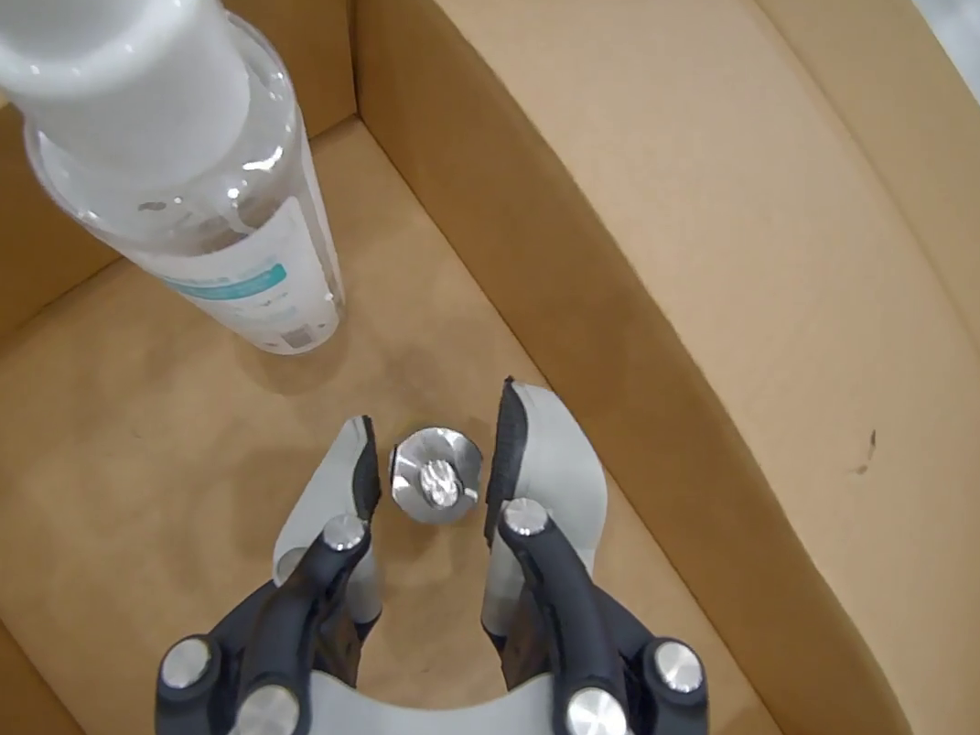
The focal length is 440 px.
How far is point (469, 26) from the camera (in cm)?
9.7
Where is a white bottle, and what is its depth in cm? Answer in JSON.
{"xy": [163, 129], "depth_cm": 5.0}
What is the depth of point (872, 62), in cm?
17.7
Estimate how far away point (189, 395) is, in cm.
14.8
